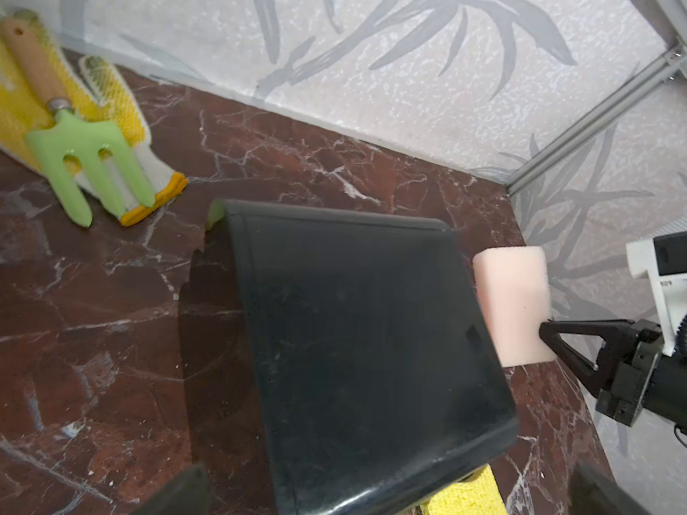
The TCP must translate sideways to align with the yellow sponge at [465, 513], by 9 centimeters right.
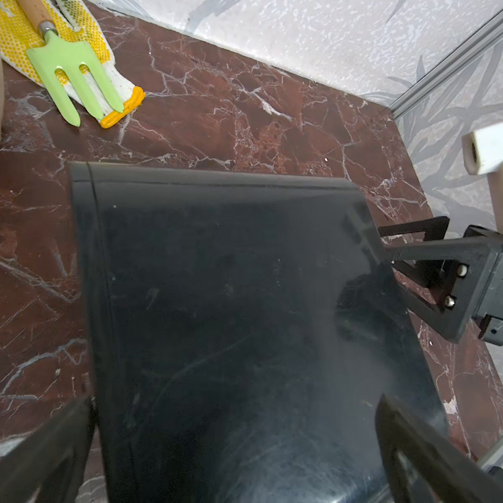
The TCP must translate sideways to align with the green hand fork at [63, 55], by 19 centimeters left.
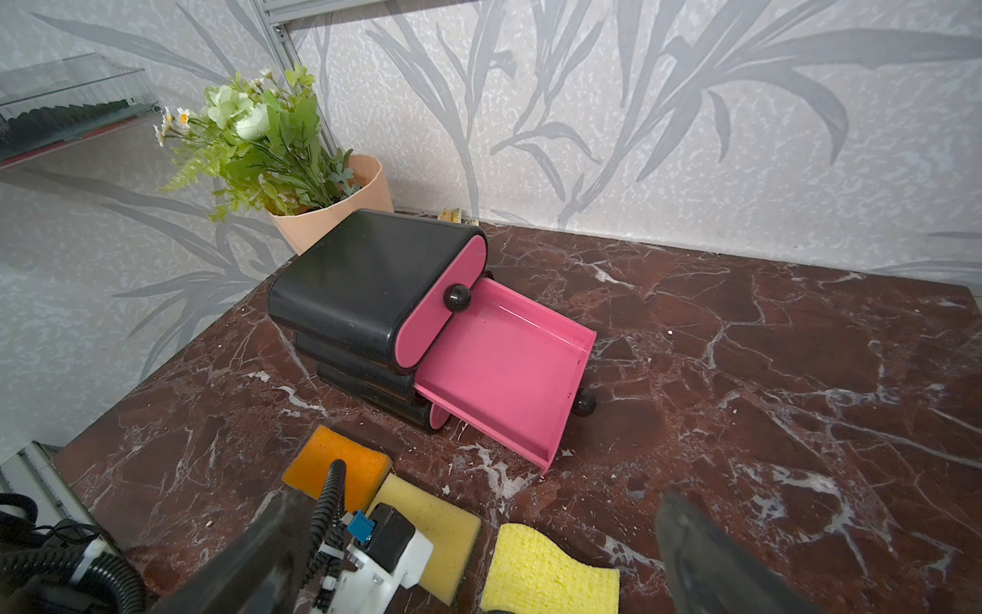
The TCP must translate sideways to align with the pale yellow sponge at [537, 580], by 5 centimeters right.
